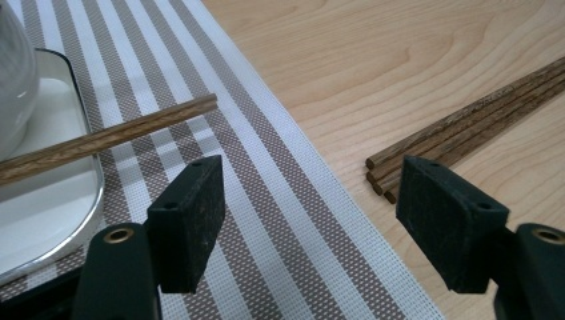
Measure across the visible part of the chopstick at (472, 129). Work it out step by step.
Physical size ≈ 2.6 cm
Edges: (459, 109), (481, 143)
Size in pixels = sqrt((481 - 459)^2 + (143 - 109)^2) = 40 px
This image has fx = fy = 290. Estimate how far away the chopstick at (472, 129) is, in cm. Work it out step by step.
Distance = focal length * physical size / size in pixels = 290 * 2.6 / 40 = 18.9 cm
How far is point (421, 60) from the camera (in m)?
0.225
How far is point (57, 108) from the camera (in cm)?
17.8
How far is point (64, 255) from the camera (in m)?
0.126
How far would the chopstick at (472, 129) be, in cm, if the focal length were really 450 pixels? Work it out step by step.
Distance = focal length * physical size / size in pixels = 450 * 2.6 / 40 = 29.2 cm
